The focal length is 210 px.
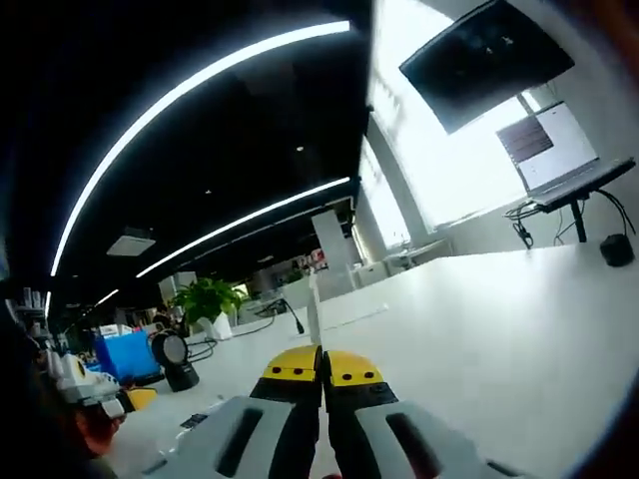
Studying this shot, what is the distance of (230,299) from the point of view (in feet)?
2.888

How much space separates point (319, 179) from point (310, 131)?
1.416 m

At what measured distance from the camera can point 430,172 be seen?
1810mm

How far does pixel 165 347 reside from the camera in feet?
0.990

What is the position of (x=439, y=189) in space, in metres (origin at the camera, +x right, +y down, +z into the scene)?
(1.019, -0.540, 1.767)

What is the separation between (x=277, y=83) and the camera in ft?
5.679

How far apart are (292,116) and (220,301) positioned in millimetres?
2448

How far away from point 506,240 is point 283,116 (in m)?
2.691

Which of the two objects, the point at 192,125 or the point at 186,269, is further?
the point at 186,269

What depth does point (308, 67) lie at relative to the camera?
168.5 centimetres

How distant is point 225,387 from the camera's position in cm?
29.9

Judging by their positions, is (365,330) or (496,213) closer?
(365,330)

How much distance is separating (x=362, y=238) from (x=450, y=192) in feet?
13.341

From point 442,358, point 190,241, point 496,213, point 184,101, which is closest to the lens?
point 442,358

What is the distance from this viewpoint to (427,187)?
1.966 meters

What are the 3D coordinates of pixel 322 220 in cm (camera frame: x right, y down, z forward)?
(-23.8, -70.2, 566.1)

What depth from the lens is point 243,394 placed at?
0.262m

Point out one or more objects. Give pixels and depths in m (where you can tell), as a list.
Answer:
- potted plant [205,299]: 0.805 m
- stand [176,359]: 0.312 m
- blue box [125,354]
- laptop [559,150]
- wall monitor [479,60]
- white table [479,330]: 0.217 m
